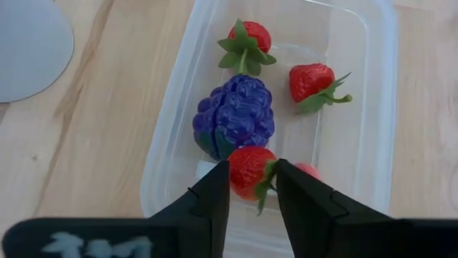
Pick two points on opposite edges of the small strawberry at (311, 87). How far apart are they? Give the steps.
Real size ≈ 3.4 cm
Endpoints: (290, 90), (339, 85)
Size in pixels = √((339 - 290)² + (90 - 85)²) = 49 px
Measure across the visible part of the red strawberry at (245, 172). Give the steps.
Real size ≈ 2.3 cm
Endpoints: (236, 193), (257, 146)
Size in pixels = √((257 - 236)² + (193 - 146)²) = 51 px
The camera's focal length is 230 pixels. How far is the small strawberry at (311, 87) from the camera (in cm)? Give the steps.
Distance from the camera = focal length × real size / size in pixels = 230 × 3.4 / 49 = 16.0 cm
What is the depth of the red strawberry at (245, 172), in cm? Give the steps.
Distance from the camera = focal length × real size / size in pixels = 230 × 2.3 / 51 = 10.4 cm
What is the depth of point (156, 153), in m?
0.168
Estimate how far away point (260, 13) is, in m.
0.203
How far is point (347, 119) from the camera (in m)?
0.181
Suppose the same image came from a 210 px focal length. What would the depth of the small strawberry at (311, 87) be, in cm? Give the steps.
Distance from the camera = focal length × real size / size in pixels = 210 × 3.4 / 49 = 14.6 cm
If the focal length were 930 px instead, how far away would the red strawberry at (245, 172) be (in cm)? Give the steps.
Distance from the camera = focal length × real size / size in pixels = 930 × 2.3 / 51 = 41.9 cm
